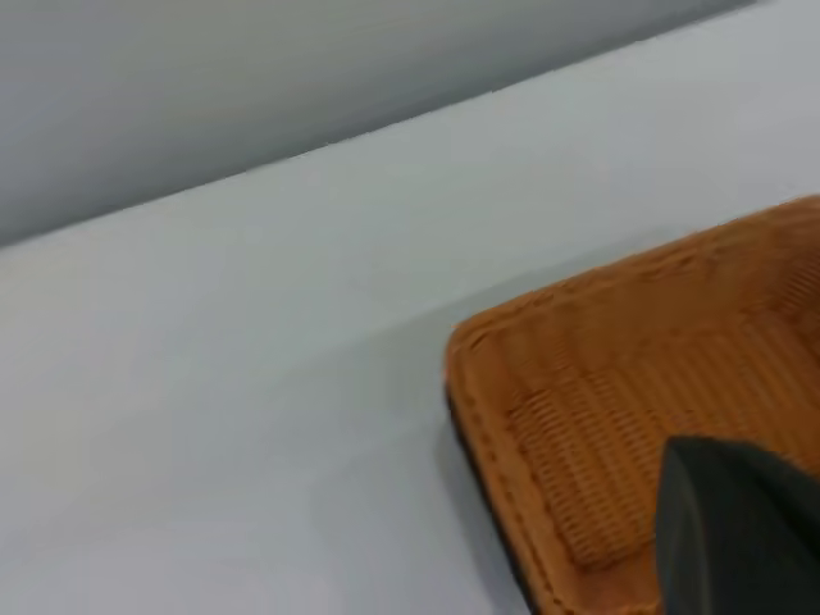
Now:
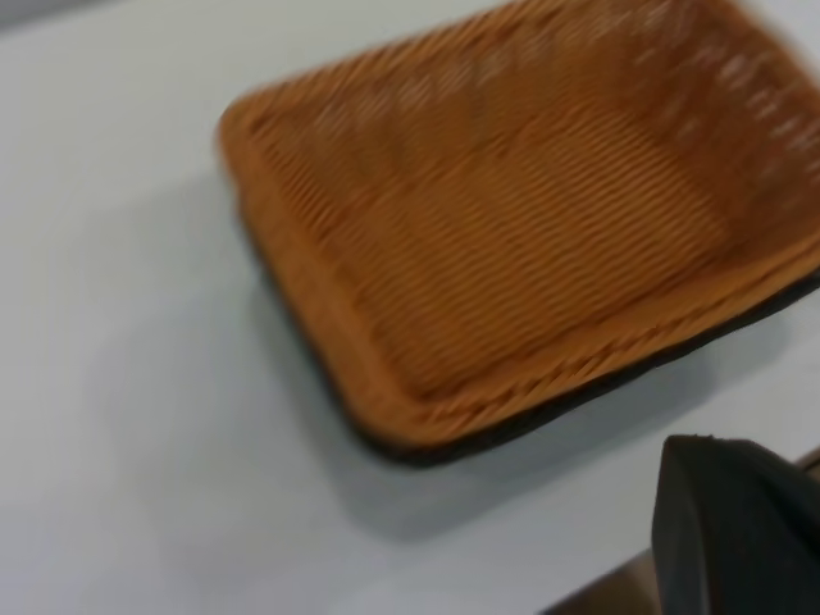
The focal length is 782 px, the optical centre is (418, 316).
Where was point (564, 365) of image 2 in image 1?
hidden
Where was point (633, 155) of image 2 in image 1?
[784, 356]
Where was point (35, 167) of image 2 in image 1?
[271, 307]
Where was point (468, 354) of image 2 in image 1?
[625, 534]
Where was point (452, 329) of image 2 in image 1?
[613, 510]
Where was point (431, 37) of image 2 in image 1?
[615, 272]
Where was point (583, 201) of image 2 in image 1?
[735, 398]
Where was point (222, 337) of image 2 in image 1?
[414, 475]
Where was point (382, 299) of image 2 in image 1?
[554, 475]
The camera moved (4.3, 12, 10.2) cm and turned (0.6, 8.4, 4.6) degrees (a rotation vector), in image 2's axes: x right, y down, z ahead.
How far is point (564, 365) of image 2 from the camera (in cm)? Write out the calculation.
Same point in image 1: hidden, so can't triangulate
Depth by eye ≈ 34.6 cm
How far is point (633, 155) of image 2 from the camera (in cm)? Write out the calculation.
Same point in image 1: (784, 356)
Lens distortion: small
Without the rotation = (784, 356) rotated by (-0.6, -8.4, -4.6) degrees = (655, 338)
Shift in y = 338 − 155 = 183 px
Pixels from centre = 338 − 316 = 22 px
Depth = (focal length × move down − pixels from centre × move ahead) / shift = (782 × 12 − 22 × 10.2) / 183 = (9384 − 224.4) / 183 = 9159.6 / 183 = 50.1 cm
